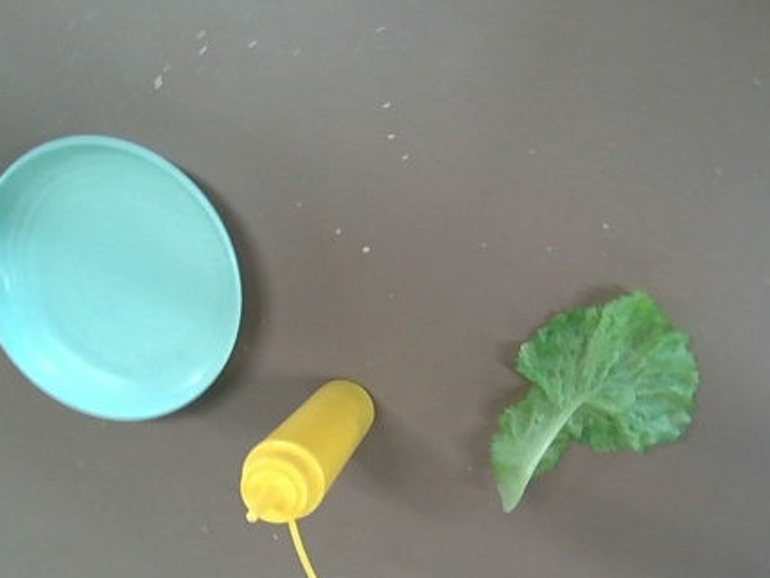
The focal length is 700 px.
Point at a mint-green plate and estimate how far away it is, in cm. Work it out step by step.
Pixel: (108, 277)
Endpoints: (3, 174), (211, 382)
Size in the image = sqrt((211 - 3)**2 + (382 - 174)**2) = 294 px
Physical size ~ 19.8 cm
Distance = focal length * physical size / size in the image = 700 * 19.8 / 294 = 47.1 cm
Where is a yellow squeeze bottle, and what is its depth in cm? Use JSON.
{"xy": [291, 469], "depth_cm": 37.3}
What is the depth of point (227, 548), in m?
0.561
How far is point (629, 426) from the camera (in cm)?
47.5
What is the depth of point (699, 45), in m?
0.424
